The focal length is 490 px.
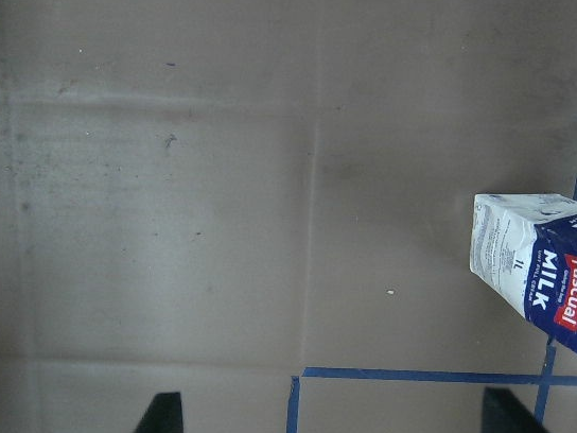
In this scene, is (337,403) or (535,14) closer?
(535,14)

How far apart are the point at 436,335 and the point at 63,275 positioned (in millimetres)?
339

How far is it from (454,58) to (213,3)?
0.196 m

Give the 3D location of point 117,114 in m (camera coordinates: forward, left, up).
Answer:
(0.404, 0.140, 0.084)

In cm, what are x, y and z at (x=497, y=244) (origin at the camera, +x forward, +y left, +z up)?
(37.1, -15.9, -2.1)

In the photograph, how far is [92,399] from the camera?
458 millimetres

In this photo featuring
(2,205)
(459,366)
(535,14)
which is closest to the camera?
(535,14)

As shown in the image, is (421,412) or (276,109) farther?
(421,412)

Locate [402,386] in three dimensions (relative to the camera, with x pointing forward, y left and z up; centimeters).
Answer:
(45.9, -10.7, -16.0)

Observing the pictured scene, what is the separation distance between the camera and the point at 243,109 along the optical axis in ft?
1.328

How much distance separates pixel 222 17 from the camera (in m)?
0.390

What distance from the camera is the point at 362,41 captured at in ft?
1.293

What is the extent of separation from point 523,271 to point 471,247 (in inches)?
3.90

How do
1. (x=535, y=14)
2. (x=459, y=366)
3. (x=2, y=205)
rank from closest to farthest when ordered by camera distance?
(x=535, y=14)
(x=2, y=205)
(x=459, y=366)

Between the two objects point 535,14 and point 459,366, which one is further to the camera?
point 459,366

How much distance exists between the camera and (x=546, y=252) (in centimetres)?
30.8

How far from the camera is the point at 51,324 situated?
1.448ft

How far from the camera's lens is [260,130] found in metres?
0.408

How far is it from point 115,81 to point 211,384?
280 mm

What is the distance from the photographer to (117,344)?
1.464 feet

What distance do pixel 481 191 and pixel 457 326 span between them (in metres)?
0.125

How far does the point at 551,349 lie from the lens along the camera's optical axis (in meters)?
0.451

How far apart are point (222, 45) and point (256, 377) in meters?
0.293
